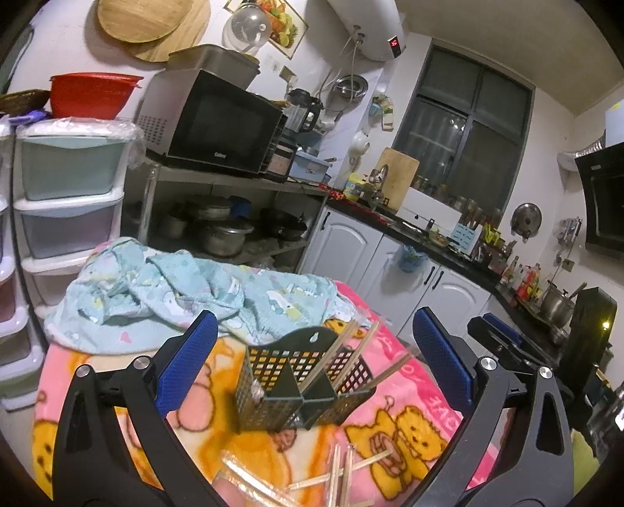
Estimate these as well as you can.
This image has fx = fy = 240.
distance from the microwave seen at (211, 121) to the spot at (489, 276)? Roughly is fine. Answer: Roughly 187 cm.
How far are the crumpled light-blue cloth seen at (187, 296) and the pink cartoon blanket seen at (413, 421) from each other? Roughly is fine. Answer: Roughly 51 cm.
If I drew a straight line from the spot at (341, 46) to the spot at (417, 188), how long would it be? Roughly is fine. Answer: Roughly 131 cm.
